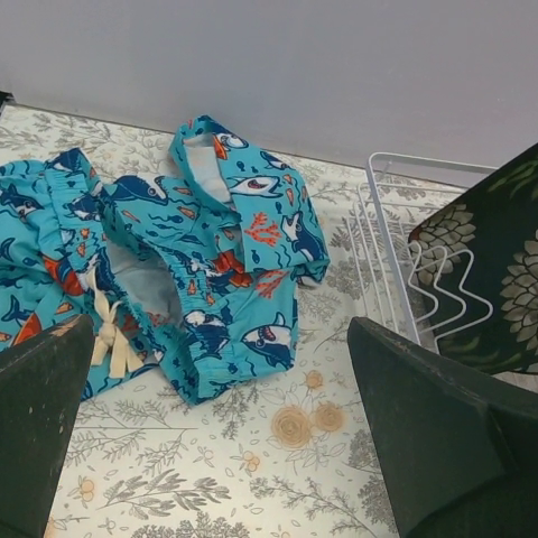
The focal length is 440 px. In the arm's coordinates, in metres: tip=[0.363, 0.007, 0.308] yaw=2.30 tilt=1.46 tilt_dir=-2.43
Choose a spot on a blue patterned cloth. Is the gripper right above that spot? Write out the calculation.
Blue patterned cloth: pixel (204, 252)
Where the gripper would land: (158, 468)
Error right in the picture ≈ 0.029 m
Error up in the picture ≈ 0.208 m
Picture right, in the arm's axes = (cos(yaw), sin(yaw)) = (cos(2.30), sin(2.30)) = (-0.666, 0.746)
Picture up, in the arm's axes = (-sin(yaw), cos(yaw)) = (-0.746, -0.666)
Move = error right * picture right + error up * picture up = 0.029 * (-0.666, 0.746) + 0.208 * (-0.746, -0.666) = (-0.174, -0.117) m
New position = tip + move = (0.363, 0.007) + (-0.174, -0.117) = (0.189, -0.110) m
Distance to move = sqrt((-0.174)^2 + (-0.117)^2) = 0.210 m
Lined up (within 0.02 m)? 0.210 >= 0.02, so no
